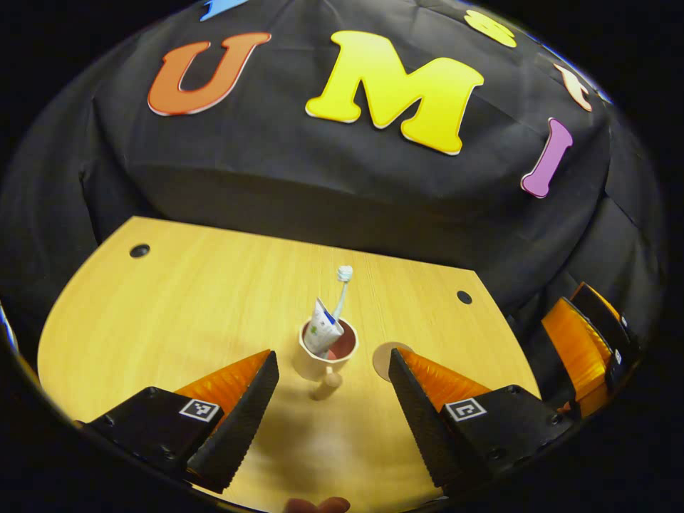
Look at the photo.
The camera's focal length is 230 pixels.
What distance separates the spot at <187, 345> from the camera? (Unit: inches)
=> approx. 10.5 in
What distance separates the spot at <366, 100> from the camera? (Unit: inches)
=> approx. 15.8 in
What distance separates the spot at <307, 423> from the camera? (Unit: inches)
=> approx. 8.8 in
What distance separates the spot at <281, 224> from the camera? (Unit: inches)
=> approx. 22.5 in
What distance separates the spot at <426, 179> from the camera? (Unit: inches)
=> approx. 20.2 in
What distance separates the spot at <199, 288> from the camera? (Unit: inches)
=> approx. 14.5 in
